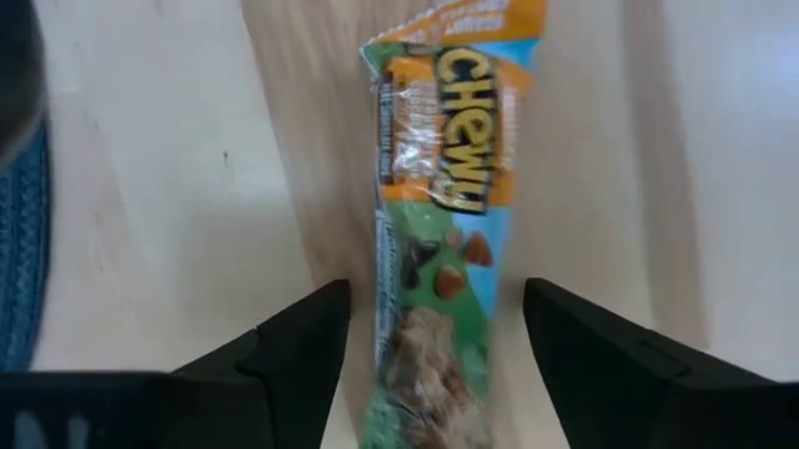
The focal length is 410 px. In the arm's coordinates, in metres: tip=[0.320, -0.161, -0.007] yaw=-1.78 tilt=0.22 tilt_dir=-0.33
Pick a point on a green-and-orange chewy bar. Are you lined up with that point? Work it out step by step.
Green-and-orange chewy bar: pixel (436, 237)
Spot straight below the gripper: (439, 299)
Offset right in the image ≈ -0.003 m
Offset up in the image ≈ 0.020 m
Image right, in the arm's axes = (cos(yaw), sin(yaw)) = (cos(-1.78), sin(-1.78)) = (-0.208, -0.978)
Image up, in the arm's axes = (-sin(yaw), cos(yaw)) = (0.978, -0.208)
Move = offset right × image right + offset up × image up = -0.003 × (-0.208, -0.978) + 0.020 × (0.978, -0.208) = (0.020, -0.001) m
New position = tip + move = (0.320, -0.161) + (0.020, -0.001) = (0.340, -0.162) m
Length of the move = √(0.020² + (-0.001)²) = 0.02002 m
Lined up (within 0.02 m)? 0.02002 ≥ 0.02, so no
